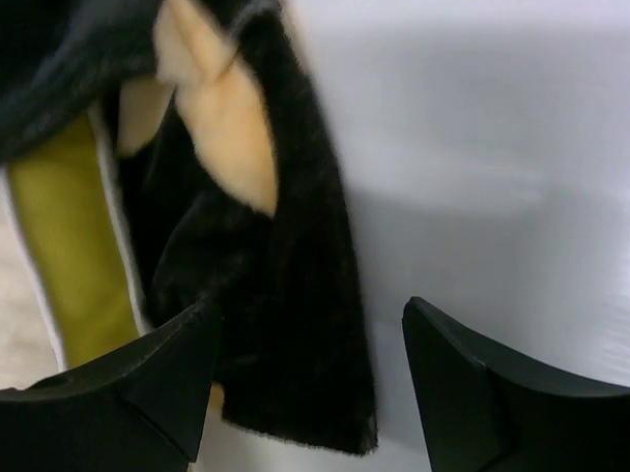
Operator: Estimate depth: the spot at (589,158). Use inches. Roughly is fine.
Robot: 5
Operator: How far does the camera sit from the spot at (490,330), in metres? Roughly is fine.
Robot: 0.14
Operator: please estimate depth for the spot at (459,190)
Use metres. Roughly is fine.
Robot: 0.14
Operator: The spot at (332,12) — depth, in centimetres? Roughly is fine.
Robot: 15
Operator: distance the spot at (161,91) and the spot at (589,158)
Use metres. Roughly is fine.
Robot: 0.16
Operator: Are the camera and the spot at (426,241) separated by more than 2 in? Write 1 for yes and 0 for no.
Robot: 1
